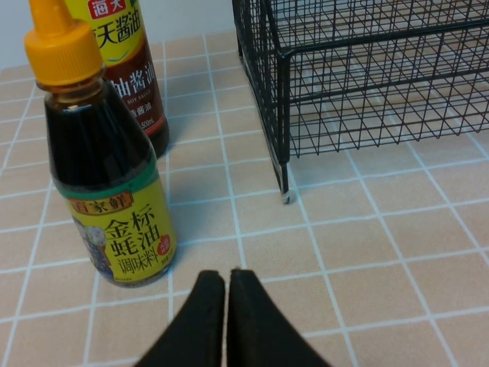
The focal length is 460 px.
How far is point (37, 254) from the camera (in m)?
0.308
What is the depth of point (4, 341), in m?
0.262
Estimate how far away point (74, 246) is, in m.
0.311
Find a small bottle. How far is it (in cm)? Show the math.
Position in the image: (108, 168)
Edge pixels: (48, 150), (141, 128)
Size in pixels = sqrt((141 - 48)^2 + (150 - 128)^2) = 96 px
True size ≈ 4.6 cm
Depth = focal length * true size / size in pixels = 460 * 4.6 / 96 = 22.0 cm
